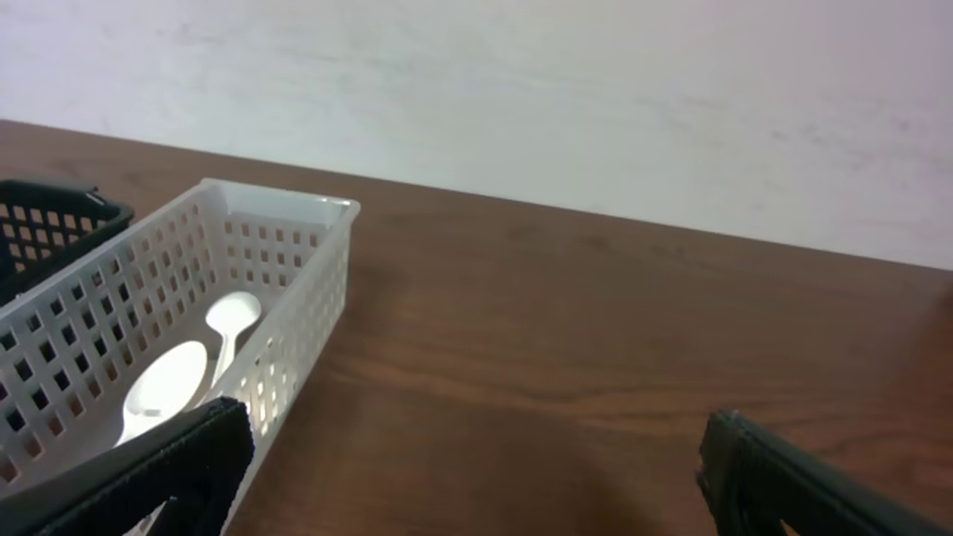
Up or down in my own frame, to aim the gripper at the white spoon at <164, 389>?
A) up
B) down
B
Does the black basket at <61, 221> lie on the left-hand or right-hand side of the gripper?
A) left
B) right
A
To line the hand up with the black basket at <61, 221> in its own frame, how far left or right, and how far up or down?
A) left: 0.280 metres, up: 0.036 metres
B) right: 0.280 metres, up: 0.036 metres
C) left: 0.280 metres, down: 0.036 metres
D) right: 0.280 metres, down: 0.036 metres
C
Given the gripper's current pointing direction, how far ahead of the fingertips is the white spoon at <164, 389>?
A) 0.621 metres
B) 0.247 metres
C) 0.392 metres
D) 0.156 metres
D
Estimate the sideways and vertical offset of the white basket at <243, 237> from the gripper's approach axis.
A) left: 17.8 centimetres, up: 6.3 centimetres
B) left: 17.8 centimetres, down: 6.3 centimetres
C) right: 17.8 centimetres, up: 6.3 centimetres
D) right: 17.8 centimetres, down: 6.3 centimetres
B
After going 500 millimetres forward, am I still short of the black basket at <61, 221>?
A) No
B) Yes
A
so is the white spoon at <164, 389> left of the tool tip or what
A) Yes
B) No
A
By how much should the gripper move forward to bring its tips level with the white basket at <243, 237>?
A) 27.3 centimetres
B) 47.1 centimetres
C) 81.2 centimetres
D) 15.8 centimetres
A
